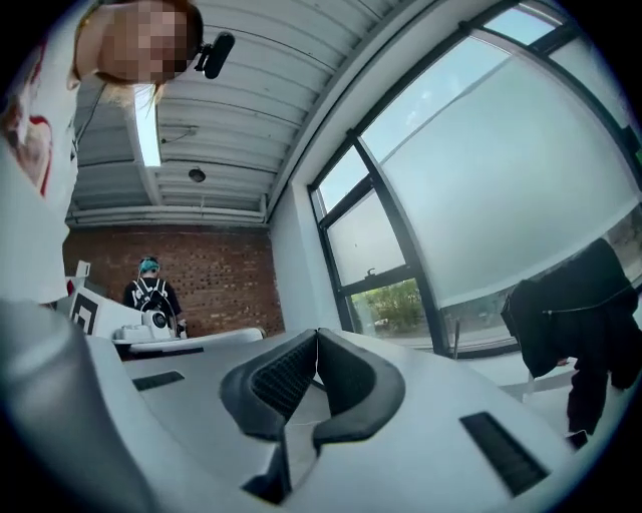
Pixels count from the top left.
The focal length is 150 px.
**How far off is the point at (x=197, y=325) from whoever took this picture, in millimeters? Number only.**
1559

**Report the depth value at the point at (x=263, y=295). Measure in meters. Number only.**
2.242

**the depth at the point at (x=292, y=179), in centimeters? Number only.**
190.9

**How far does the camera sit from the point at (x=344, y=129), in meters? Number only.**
1.346

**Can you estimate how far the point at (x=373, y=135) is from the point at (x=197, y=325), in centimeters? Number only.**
304.5

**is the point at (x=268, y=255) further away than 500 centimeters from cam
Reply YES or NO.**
NO

